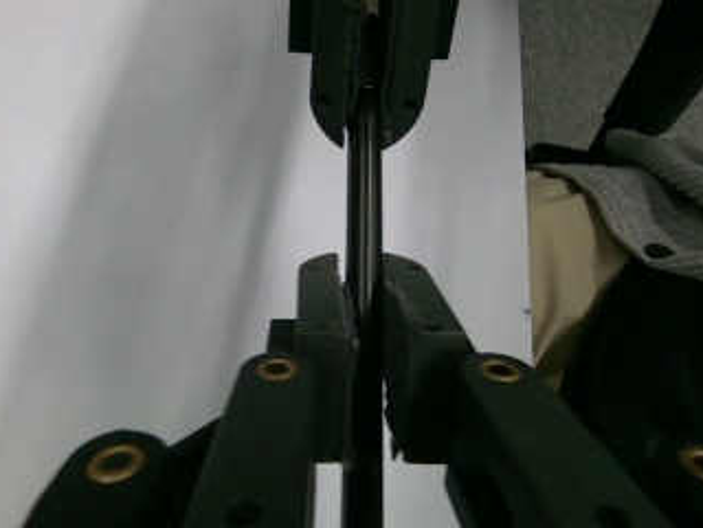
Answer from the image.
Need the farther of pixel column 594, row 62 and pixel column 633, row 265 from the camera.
That's pixel column 594, row 62.
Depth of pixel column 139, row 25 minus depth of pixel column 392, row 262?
It's 12.1 cm farther away.
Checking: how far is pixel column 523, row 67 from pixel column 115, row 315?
Looks like 110.5 cm.
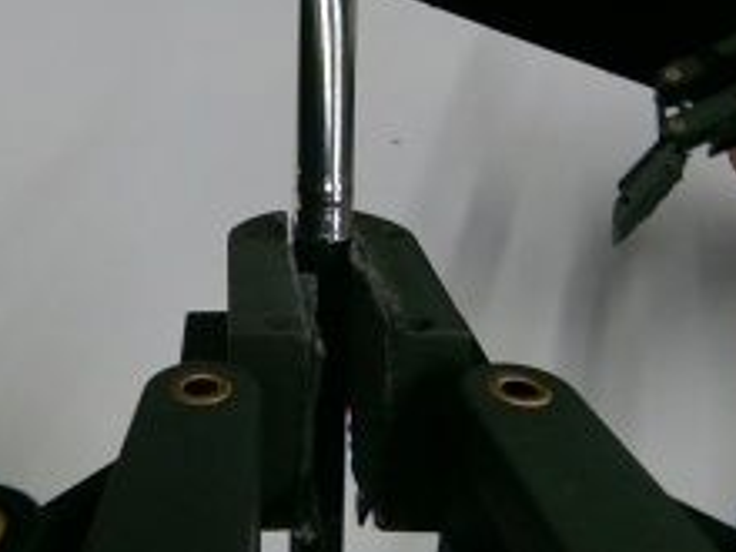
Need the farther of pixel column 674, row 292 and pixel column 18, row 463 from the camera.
That's pixel column 674, row 292.
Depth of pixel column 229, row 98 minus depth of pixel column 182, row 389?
It's 30.9 cm farther away.
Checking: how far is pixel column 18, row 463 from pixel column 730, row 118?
Looks like 29.2 cm.
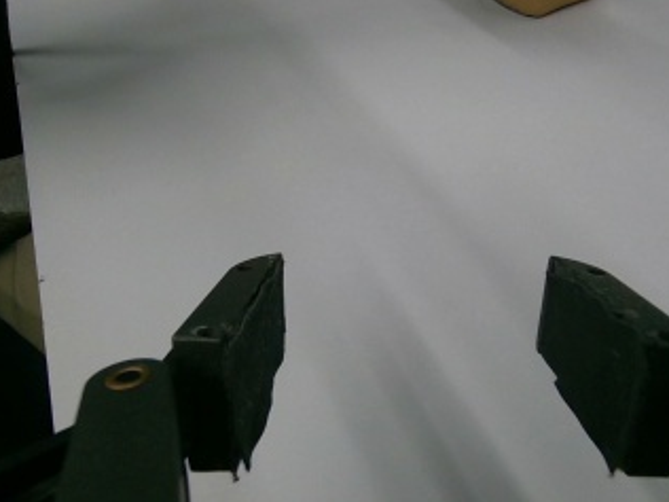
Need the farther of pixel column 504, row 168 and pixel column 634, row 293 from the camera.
That's pixel column 504, row 168.
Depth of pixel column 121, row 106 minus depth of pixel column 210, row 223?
It's 8.1 cm farther away.
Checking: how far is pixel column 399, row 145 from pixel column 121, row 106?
Looks like 19.5 cm.
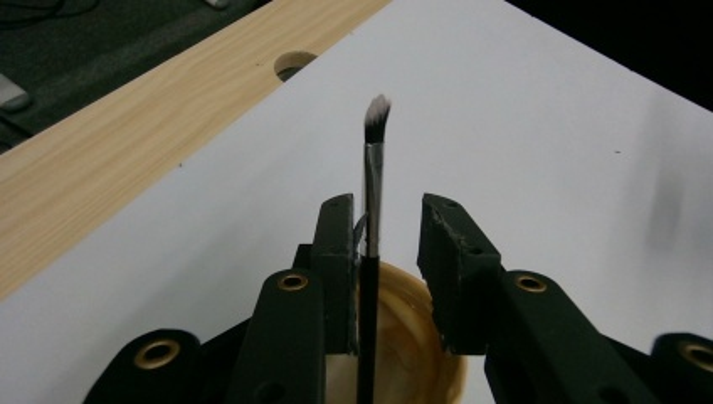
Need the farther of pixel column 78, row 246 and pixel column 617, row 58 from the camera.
That's pixel column 617, row 58.
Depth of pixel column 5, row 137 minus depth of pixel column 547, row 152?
It's 64.3 cm farther away.
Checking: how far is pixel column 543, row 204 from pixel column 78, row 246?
Looks like 30.6 cm.
